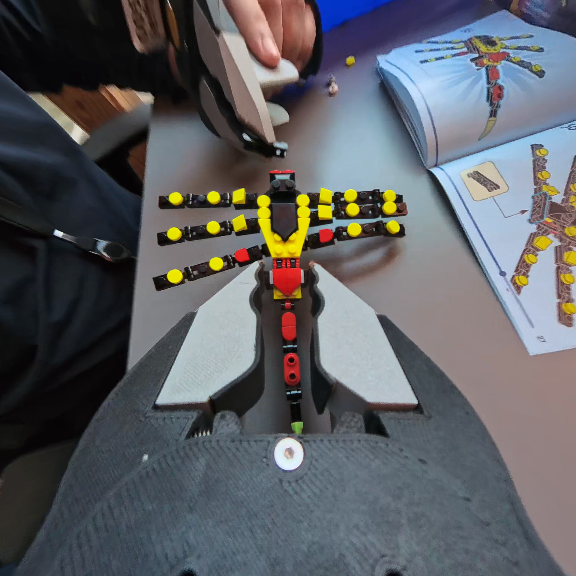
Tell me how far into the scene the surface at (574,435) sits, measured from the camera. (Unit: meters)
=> Relative to the camera, the surface at (574,435) sits at a depth of 0.107m.
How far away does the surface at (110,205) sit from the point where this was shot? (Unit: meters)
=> The surface at (110,205) lies at roughly 0.306m from the camera.
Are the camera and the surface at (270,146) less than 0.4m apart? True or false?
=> True.
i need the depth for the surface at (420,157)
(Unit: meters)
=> The camera is separated from the surface at (420,157) by 0.181m.
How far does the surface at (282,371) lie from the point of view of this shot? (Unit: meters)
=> The picture puts the surface at (282,371) at a depth of 0.158m.
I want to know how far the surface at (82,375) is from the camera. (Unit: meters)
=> From where the picture was taken, the surface at (82,375) is about 0.265m away.
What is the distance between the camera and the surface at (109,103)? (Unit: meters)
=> The surface at (109,103) has a depth from the camera of 0.796m.
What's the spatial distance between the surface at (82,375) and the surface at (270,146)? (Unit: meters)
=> Going straight from the surface at (82,375) to the surface at (270,146) covers 0.305m.
